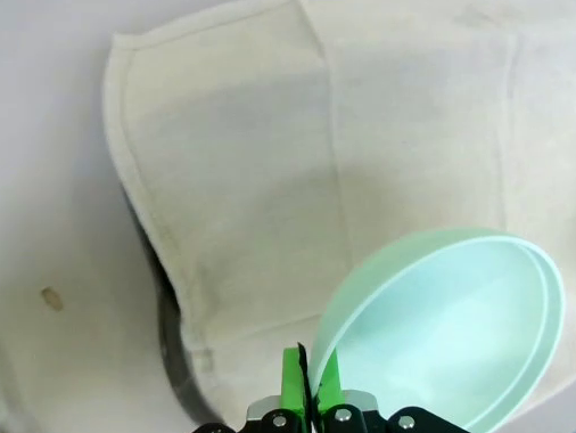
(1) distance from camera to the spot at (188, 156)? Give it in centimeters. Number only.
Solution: 19
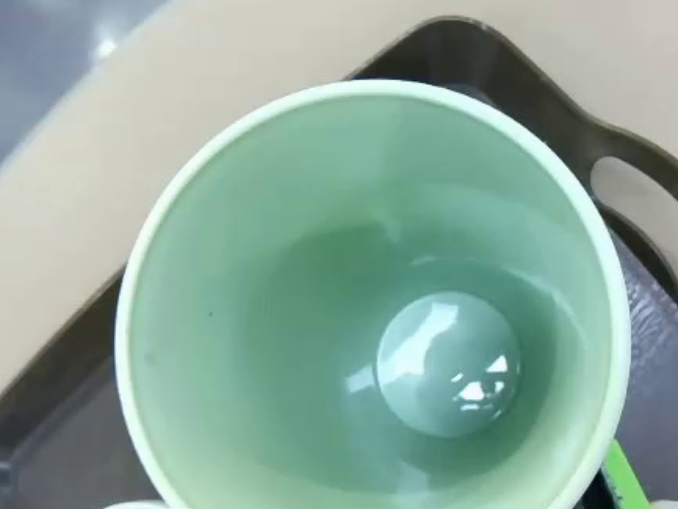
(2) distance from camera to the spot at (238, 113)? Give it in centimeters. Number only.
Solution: 28
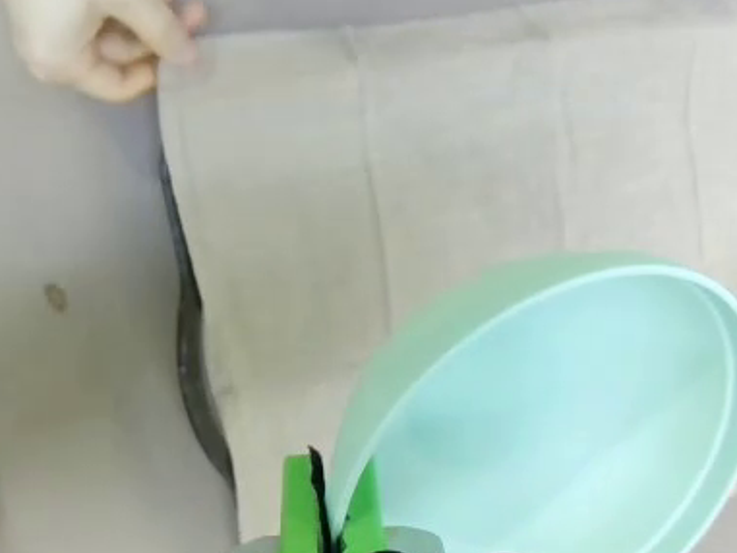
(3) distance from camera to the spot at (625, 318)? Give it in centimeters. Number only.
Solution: 16
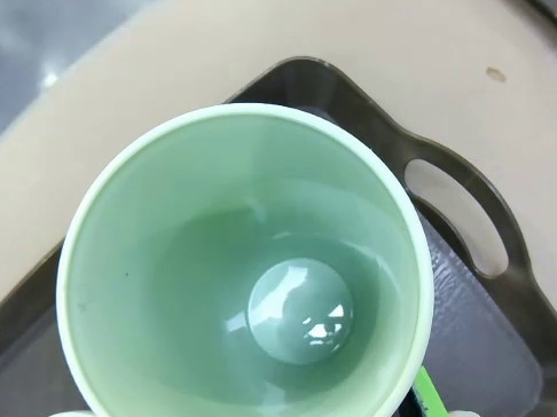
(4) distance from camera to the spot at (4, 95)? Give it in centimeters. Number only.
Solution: 140
